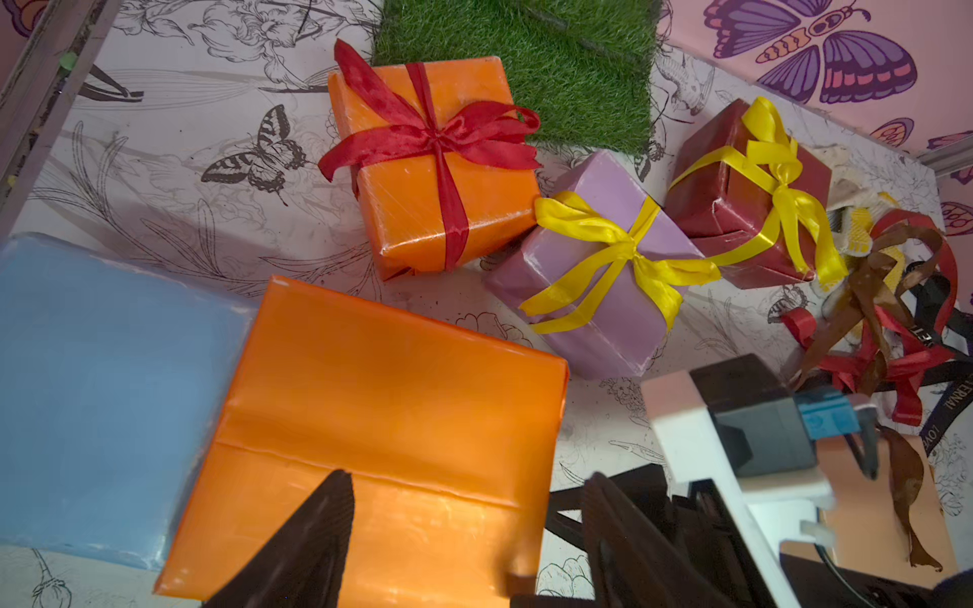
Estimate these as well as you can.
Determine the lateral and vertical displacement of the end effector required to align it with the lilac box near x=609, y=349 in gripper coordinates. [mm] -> Right by 107 millimetres, down by 62 millimetres
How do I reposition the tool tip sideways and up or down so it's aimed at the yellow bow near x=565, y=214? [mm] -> Right by 72 millimetres, up by 25 millimetres
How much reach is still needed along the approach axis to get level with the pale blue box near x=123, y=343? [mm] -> 89 millimetres
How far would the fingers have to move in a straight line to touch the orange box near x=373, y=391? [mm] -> 99 millimetres
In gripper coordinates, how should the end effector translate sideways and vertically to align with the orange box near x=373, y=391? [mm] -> Left by 51 millimetres, down by 34 millimetres
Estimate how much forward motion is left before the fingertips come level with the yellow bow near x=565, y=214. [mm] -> 193 millimetres
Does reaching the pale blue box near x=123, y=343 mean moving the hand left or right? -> Left
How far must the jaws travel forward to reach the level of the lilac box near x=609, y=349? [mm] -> 152 millimetres
